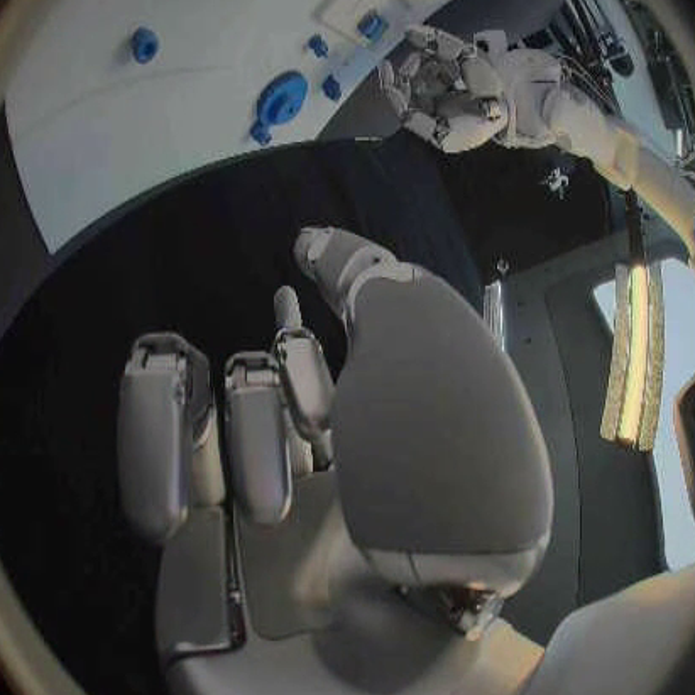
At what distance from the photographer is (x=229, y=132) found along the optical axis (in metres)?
0.181

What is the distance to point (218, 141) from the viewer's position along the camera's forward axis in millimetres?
180

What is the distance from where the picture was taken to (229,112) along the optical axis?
15.5 cm

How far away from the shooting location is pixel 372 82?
0.872 ft

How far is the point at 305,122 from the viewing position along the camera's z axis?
0.269 m
